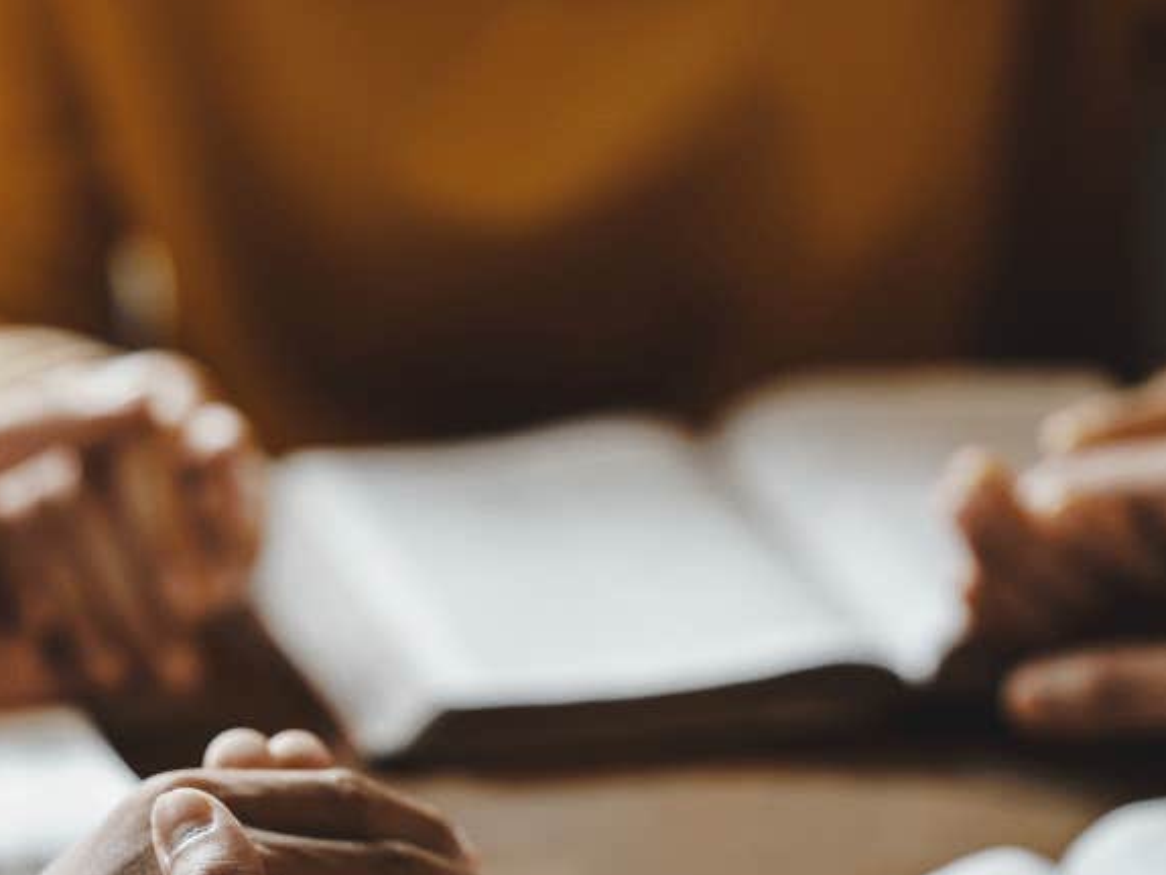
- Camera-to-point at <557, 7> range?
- The depth is 137.4 cm.
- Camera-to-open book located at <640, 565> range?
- The depth is 113.0 cm.
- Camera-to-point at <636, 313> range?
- The depth is 143.5 cm.
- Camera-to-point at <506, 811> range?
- The depth is 100.8 cm.
